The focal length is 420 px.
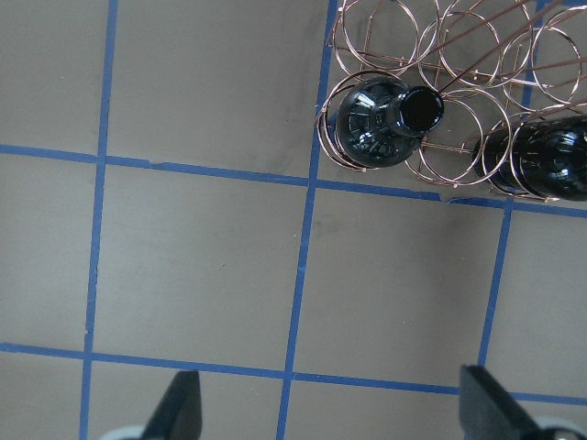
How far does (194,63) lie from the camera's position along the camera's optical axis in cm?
47.7

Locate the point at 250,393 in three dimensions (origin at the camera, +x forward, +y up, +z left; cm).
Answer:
(52.6, -21.9, 6.0)

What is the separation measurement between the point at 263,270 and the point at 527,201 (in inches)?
12.86

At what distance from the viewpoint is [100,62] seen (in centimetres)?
47.4

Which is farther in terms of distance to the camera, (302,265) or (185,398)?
(302,265)

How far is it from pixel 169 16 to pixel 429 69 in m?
0.300

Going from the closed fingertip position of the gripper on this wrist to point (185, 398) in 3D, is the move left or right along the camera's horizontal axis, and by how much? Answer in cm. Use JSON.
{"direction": "left", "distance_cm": 4.5}

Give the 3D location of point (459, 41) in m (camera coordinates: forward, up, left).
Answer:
(0.483, 0.201, -0.183)

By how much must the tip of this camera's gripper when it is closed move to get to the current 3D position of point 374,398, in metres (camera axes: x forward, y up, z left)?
(0.371, -0.167, -0.084)

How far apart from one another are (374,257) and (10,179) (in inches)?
17.10

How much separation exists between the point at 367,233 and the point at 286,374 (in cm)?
20.1

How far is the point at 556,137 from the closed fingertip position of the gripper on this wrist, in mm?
304

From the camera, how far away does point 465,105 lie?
0.455 m

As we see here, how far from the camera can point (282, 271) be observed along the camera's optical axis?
50.8 cm

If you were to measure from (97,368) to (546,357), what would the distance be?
1.826 feet

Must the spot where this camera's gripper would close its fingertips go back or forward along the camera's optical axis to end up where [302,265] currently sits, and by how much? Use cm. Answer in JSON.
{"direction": "forward", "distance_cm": 34.9}

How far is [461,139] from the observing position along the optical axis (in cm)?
49.5

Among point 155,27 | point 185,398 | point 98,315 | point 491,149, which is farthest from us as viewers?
point 98,315

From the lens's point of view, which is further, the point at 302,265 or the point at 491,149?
the point at 302,265

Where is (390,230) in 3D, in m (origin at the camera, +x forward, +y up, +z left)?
(0.506, -0.016, -0.109)

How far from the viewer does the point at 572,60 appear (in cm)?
48.4

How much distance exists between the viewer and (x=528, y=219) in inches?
20.02

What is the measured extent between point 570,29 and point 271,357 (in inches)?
20.59

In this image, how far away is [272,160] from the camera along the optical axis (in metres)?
0.493

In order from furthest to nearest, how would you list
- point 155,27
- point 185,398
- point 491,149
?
point 155,27
point 491,149
point 185,398

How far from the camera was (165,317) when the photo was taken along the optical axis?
0.511m

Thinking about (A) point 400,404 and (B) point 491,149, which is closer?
(B) point 491,149
